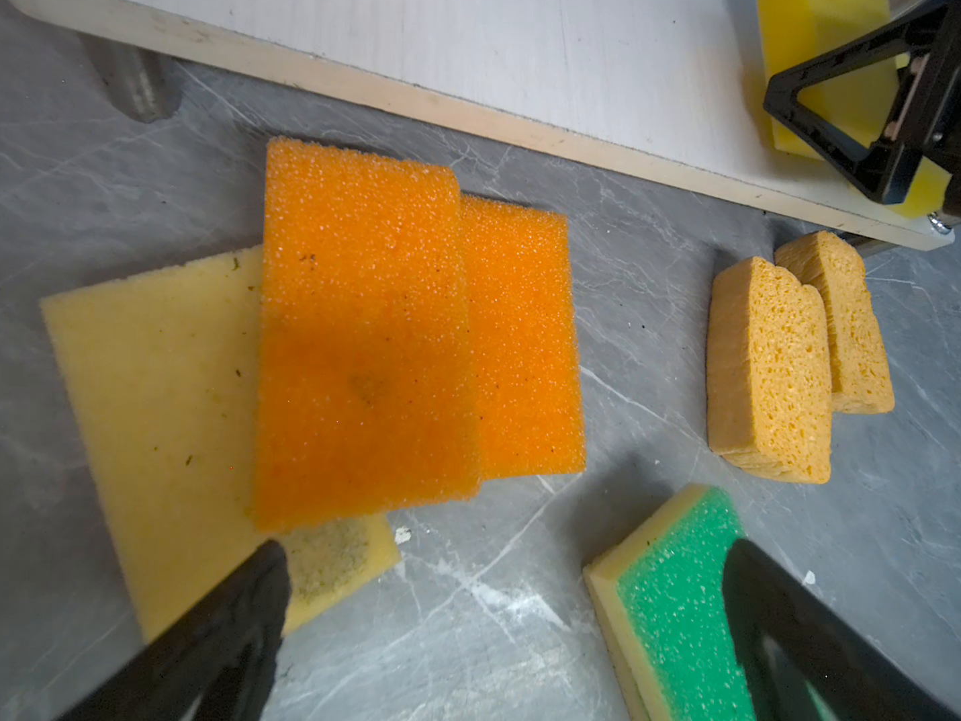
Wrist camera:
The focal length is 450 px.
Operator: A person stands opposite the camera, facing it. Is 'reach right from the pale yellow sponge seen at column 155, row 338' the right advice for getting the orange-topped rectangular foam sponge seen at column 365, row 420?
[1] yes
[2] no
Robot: 2
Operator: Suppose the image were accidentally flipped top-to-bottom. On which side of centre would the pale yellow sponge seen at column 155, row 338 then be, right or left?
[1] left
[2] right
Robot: 1
